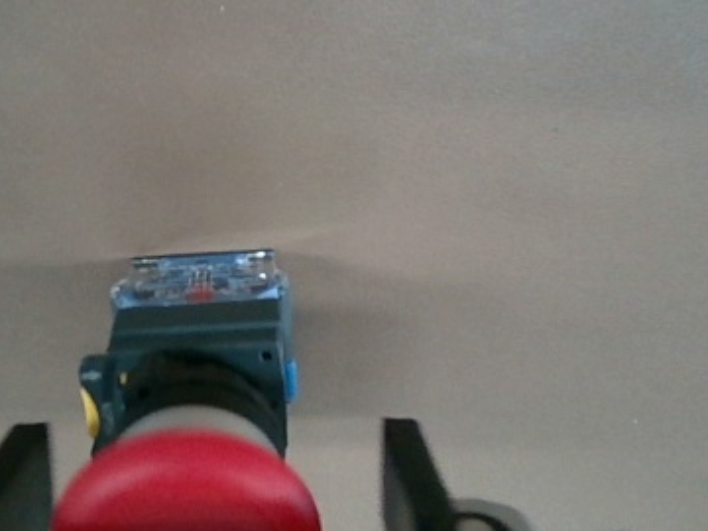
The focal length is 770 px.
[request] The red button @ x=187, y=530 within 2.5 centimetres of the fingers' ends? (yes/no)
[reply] No
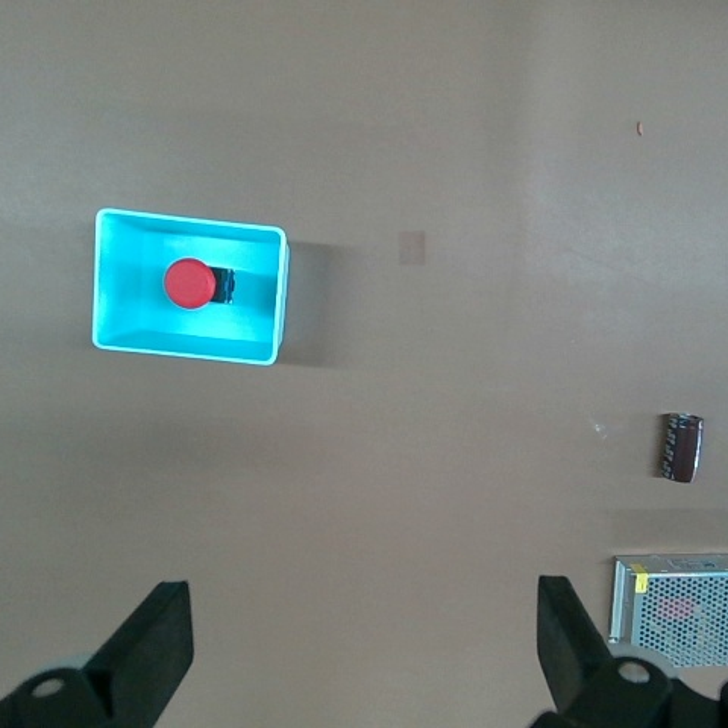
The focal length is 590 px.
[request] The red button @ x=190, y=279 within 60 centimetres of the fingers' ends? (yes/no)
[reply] Yes
